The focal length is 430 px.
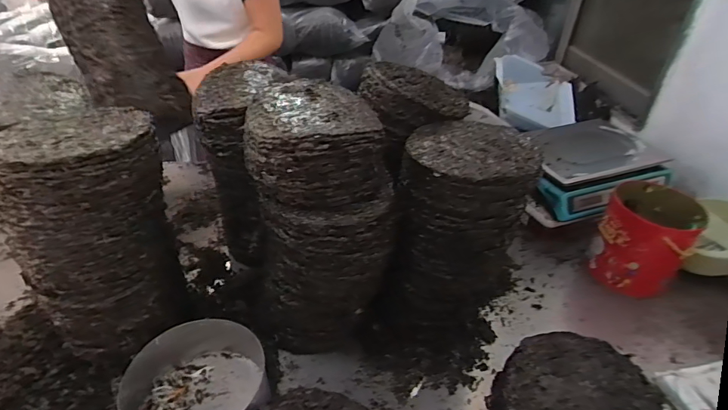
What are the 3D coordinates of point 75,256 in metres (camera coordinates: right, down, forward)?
(-0.384, 0.068, 0.556)

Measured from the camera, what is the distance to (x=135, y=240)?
0.60 metres

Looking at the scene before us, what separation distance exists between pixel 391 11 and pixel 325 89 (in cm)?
120.1

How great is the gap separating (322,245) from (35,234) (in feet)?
1.20

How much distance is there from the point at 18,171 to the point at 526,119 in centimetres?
124.4

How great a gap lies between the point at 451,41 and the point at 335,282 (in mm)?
1382

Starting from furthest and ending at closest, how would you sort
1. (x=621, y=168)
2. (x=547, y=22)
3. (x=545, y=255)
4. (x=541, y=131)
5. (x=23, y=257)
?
(x=547, y=22), (x=541, y=131), (x=621, y=168), (x=545, y=255), (x=23, y=257)

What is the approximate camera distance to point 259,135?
556mm

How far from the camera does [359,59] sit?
184.4 cm

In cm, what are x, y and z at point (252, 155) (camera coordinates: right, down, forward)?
(-15.0, -6.6, 57.0)

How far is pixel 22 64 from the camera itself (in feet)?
5.27

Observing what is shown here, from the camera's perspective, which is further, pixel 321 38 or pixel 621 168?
pixel 321 38

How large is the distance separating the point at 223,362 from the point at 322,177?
0.41 m

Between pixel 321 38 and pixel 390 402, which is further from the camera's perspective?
pixel 321 38

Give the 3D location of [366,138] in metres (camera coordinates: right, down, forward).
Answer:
(0.003, -0.087, 0.557)

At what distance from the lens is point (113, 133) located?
0.57 m

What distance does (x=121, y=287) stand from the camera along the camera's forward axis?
60.9 cm

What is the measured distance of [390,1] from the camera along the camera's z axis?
1692 mm

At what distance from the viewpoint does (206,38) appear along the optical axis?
1204mm

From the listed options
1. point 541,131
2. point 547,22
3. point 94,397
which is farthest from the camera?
point 547,22

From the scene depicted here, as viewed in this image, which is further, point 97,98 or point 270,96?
point 97,98

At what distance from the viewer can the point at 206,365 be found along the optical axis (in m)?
0.72

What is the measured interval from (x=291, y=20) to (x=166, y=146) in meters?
0.74
